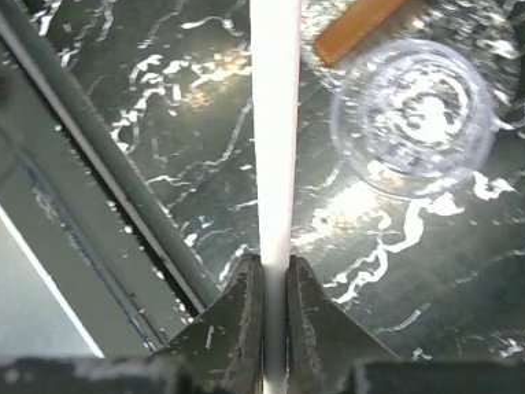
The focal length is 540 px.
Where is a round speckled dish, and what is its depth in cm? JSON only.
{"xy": [411, 107], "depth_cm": 35.8}
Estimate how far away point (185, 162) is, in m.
0.45
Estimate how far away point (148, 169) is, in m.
0.46
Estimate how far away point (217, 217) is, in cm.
44.8
